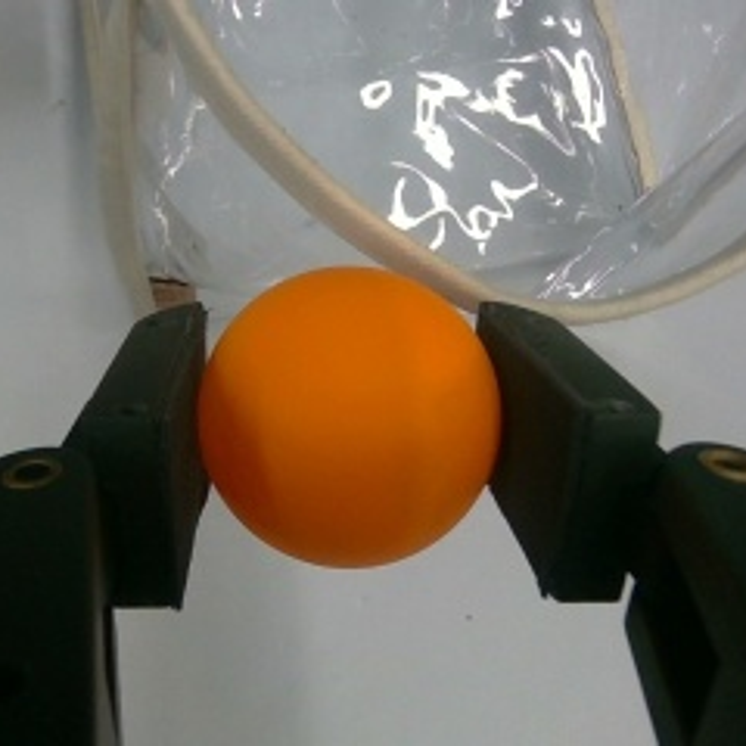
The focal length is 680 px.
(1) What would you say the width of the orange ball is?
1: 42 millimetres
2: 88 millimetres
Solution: 1: 42 millimetres
